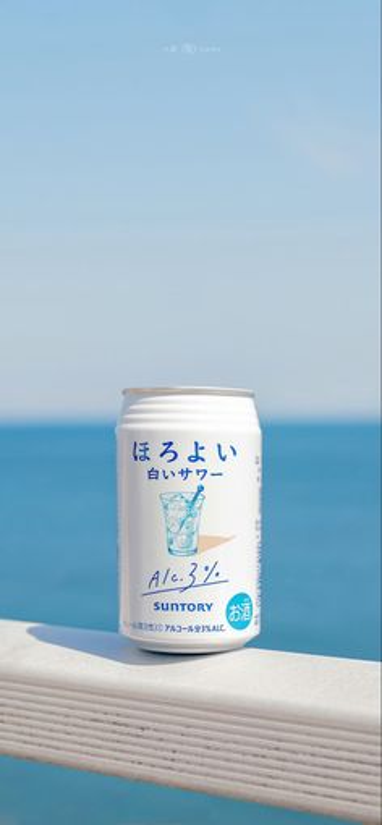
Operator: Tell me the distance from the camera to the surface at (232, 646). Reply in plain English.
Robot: Looking through the camera, the surface at (232, 646) is about 0.748 m away.
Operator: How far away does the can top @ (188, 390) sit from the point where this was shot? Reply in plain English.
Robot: The camera depth at the can top @ (188, 390) is 0.724 m.
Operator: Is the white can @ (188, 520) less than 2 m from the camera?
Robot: Yes.
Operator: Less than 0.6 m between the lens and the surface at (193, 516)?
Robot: No.
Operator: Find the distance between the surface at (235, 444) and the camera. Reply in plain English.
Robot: The z-distance from the camera to the surface at (235, 444) is 0.730 m.
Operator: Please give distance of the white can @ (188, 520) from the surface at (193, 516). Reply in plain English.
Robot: distance from the white can @ (188, 520) to the surface at (193, 516) is roughly 0.003 m
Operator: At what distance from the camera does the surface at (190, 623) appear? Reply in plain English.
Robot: The distance from the camera to the surface at (190, 623) is 0.726 m.
